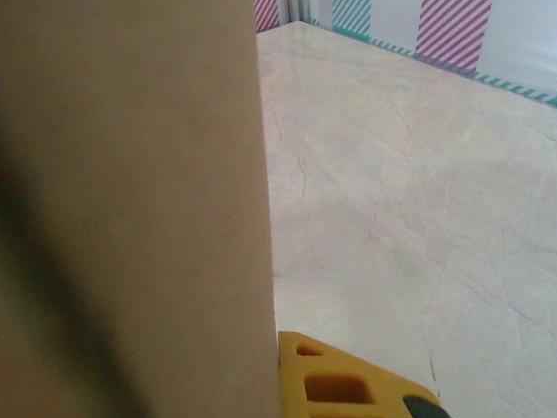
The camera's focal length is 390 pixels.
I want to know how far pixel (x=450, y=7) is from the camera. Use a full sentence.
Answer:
From the viewpoint of this photo, pixel (x=450, y=7) is 428 millimetres away.
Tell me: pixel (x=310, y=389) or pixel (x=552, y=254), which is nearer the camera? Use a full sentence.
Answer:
For pixel (x=310, y=389) versus pixel (x=552, y=254), closer to the camera is pixel (x=310, y=389).
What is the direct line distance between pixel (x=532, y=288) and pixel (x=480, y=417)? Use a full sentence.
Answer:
The estimated distance from pixel (x=480, y=417) to pixel (x=532, y=288) is 81 millimetres.
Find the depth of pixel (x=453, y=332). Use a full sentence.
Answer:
Along the camera's viewing axis, pixel (x=453, y=332) is 200 millimetres out.
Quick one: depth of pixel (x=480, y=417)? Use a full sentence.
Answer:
In this image, the depth of pixel (x=480, y=417) is roughly 170 millimetres.
